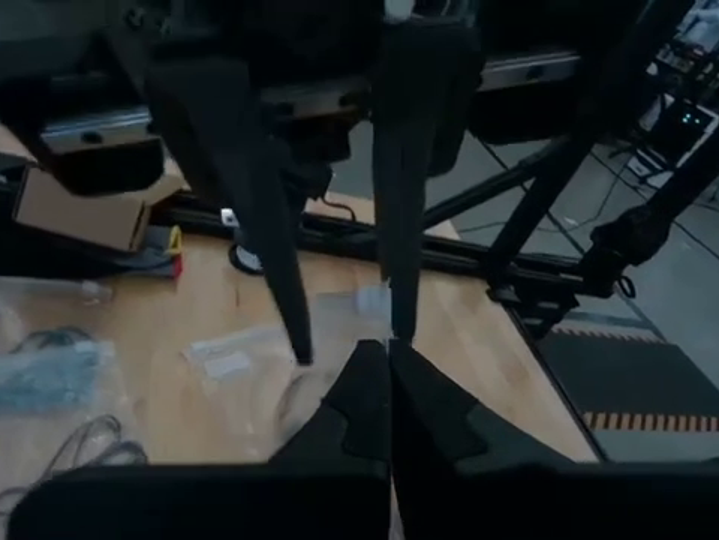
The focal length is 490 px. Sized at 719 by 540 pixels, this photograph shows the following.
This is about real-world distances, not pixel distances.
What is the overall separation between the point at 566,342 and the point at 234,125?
2.206 metres

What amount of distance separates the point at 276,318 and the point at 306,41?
44.8 centimetres

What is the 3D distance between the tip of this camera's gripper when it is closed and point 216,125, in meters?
0.076

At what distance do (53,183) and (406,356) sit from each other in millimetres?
450

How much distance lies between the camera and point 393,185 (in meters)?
0.131

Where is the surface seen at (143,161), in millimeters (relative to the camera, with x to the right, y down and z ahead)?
(-81, -40, 177)

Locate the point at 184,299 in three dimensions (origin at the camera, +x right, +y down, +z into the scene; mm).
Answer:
(-195, 33, 534)

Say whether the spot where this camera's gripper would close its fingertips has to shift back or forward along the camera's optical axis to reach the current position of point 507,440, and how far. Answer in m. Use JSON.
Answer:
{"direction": "back", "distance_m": 0.046}

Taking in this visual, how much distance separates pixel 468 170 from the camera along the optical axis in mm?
3370

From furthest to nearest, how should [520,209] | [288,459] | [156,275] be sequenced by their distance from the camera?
[520,209]
[156,275]
[288,459]

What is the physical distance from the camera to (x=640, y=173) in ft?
14.860

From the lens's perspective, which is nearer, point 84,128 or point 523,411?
point 84,128

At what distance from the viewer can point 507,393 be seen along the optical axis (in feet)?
2.005

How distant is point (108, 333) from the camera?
46.2 centimetres

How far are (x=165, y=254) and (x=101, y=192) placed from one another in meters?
0.390

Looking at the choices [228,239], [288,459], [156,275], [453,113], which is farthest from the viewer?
[228,239]

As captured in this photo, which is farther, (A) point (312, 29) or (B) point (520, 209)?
(B) point (520, 209)

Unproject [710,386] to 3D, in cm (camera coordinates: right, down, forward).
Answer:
(160.9, 53.3, 225.0)

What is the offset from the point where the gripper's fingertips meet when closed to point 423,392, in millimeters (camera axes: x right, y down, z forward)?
(4, 0, -30)

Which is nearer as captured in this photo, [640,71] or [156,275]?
[156,275]

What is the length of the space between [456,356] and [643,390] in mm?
1785

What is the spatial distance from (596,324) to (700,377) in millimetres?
528

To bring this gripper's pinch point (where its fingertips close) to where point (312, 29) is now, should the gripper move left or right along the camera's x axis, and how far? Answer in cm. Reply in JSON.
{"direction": "left", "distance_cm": 2.0}

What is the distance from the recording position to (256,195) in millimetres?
127

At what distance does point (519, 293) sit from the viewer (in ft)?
2.757

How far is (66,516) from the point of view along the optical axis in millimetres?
35

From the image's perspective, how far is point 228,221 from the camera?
0.648 m
